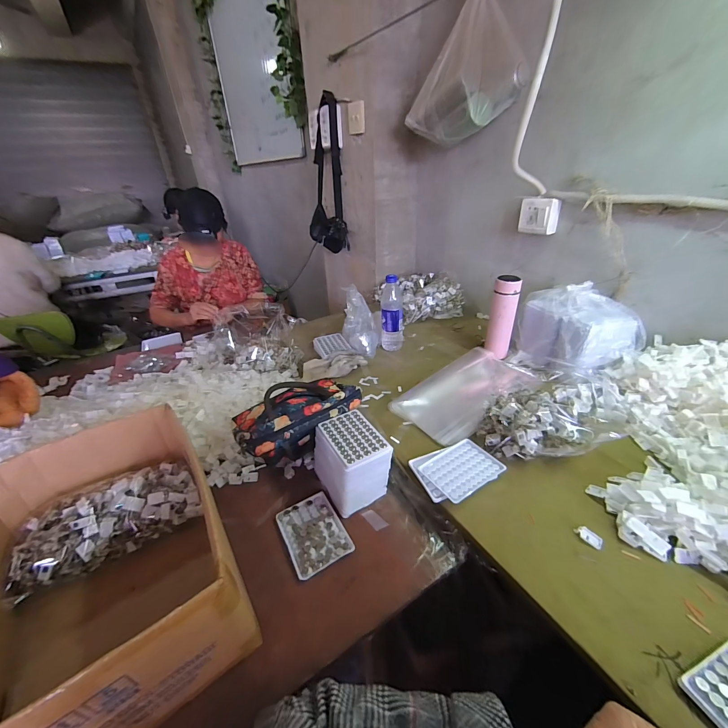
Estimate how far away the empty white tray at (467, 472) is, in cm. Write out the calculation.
Edges: (431, 453), (475, 492)
Physical span ≈ 10.5 cm
Span in pixels = √((475 − 431)² + (492 − 453)²) = 59 px
Focal length ≈ 320 px
Distance from the camera = focal length × physical span ÷ span in pixels = 320 × 10.5 ÷ 59 = 56.9 cm
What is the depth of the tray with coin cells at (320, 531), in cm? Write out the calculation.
Edges: (296, 503), (328, 567)
Physical span ≈ 12.1 cm
Span in pixels = √((328 − 296)² + (567 − 503)²) = 72 px
Distance from the camera = focal length × physical span ÷ span in pixels = 320 × 12.1 ÷ 72 = 53.8 cm
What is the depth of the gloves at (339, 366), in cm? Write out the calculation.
Edges: (302, 374), (367, 360)
Physical span ≈ 18.3 cm
Span in pixels = √((367 − 302)² + (374 − 360)²) = 66 px
Distance from the camera = focal length × physical span ÷ span in pixels = 320 × 18.3 ÷ 66 = 88.7 cm
